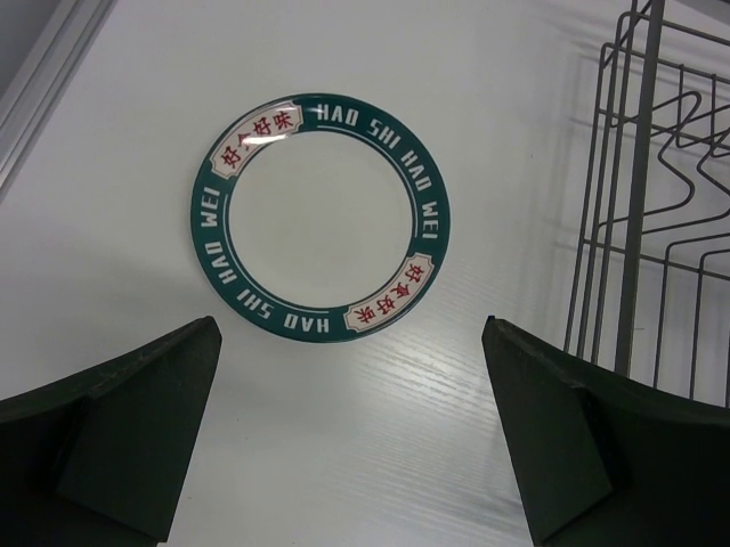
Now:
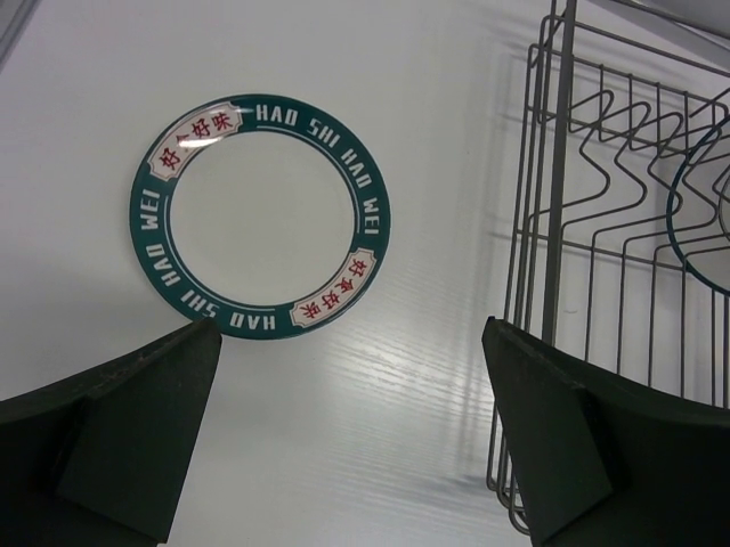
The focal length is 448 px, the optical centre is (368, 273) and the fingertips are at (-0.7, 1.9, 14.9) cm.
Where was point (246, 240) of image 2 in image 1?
[303, 240]
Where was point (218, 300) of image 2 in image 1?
[273, 300]
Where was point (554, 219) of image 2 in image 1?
[634, 228]
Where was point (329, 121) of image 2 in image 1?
[390, 121]
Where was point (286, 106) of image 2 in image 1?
[347, 106]
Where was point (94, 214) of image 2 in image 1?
[157, 211]
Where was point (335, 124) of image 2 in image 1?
[396, 125]
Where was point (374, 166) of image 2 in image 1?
[435, 169]
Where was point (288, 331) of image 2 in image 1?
[341, 334]
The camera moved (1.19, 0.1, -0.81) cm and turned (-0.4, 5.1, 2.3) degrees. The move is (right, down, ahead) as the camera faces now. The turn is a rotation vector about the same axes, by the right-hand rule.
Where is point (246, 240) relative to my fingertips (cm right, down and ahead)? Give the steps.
In image 1: (303, 240)
Lens distortion: small
Corrected for the turn = (303, 240) rotated by (0.4, -5.1, -2.3) degrees = (260, 240)
Shift in x = 260 - 246 = 14 px
Pixels from centre = 260 - 368 = -108 px
Depth = (focal length · move right - pixels from centre · move ahead) / shift = (448 · 1.19 - (-108) · (-0.81)) / 14 = (533.12 - 87.48) / 14 = 445.64 / 14 = 31.8 cm
Right of the camera = (x - centre x) · depth / focal length = (246 - 368) · 31.8 / 448 = -8.7 cm
Down from the camera = (y - centre y) · depth / focal length = (240 - 273) · 31.8 / 448 = -2.3 cm
Offset = (right, down, depth) - fingertips = (-8.7, -2.3, 31.8) - (-0.7, 1.9, 14.9) = (-8.0, -4.2, 16.9) cm
Is that point where the fingertips would close? no
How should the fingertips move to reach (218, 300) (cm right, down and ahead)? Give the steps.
In image 1: (273, 300)
Lens distortion: small
Corrected for the turn = (273, 300) rotated by (0.4, -5.1, -2.3) degrees = (232, 302)
Shift in x = 232 - 218 = 14 px
Pixels from centre = 232 - 368 = -136 px
Depth = (focal length · move right - pixels from centre · move ahead) / shift = (448 · 1.19 - (-136) · (-0.81)) / 14 = (533.12 - 110.16) / 14 = 422.96 / 14 = 30.2 cm
Right of the camera = (x - centre x) · depth / focal length = (218 - 368) · 30.2 / 448 = -10.1 cm
Down from the camera = (y - centre y) · depth / focal length = (300 - 273) · 30.2 / 448 = 1.8 cm
Offset = (right, down, depth) - fingertips = (-10.1, 1.8, 30.2) - (-0.7, 1.9, 14.9) = (-9.4, -0.1, 15.3) cm
Is that point where the fingertips would close? no
